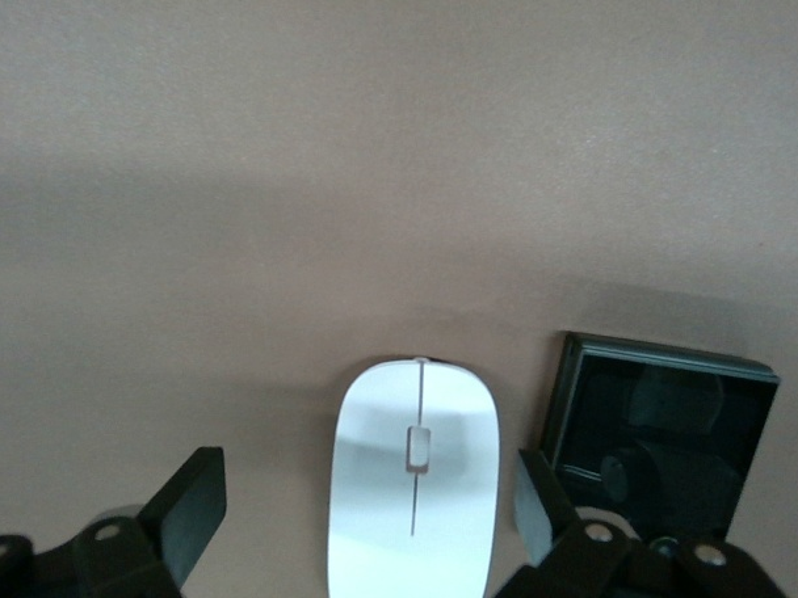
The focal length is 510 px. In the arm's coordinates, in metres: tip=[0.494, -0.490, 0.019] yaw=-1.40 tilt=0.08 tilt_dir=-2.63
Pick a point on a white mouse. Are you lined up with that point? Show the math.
White mouse: pixel (415, 493)
Spot straight below the gripper: (370, 474)
Error right in the image ≈ 0.015 m
Error up in the image ≈ -0.006 m
Image right, in the arm's axes = (cos(yaw), sin(yaw)) = (cos(-1.40), sin(-1.40)) = (0.170, -0.985)
Image up, in the arm's axes = (-sin(yaw), cos(yaw)) = (0.985, 0.170)
Move = error right × image right + error up × image up = 0.015 × (0.170, -0.985) + (-0.006) × (0.985, 0.170) = (-0.003, -0.016) m
Goal = tip + move = (0.494, -0.490) + (-0.003, -0.016) = (0.491, -0.506) m
Length of the move = √((-0.003)² + (-0.016)²) = 0.016 m
Lined up (within 0.02 m)? 0.016 < 0.02, so yes
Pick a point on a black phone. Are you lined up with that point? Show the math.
Black phone: pixel (660, 430)
Spot straight below the gripper: (370, 474)
Error right in the image ≈ 0.100 m
Error up in the image ≈ 0.010 m
Image right, in the arm's axes = (cos(yaw), sin(yaw)) = (cos(-1.40), sin(-1.40)) = (0.170, -0.985)
Image up, in the arm's axes = (-sin(yaw), cos(yaw)) = (0.985, 0.170)
Move = error right × image right + error up × image up = 0.100 × (0.170, -0.985) + 0.010 × (0.985, 0.170) = (0.027, -0.097) m
Goal = tip + move = (0.494, -0.490) + (0.027, -0.097) = (0.521, -0.587) m
Length of the move = √(0.027² + (-0.097)²) = 0.101 m
Lined up (within 0.02 m)? 0.101 ≥ 0.02, so no
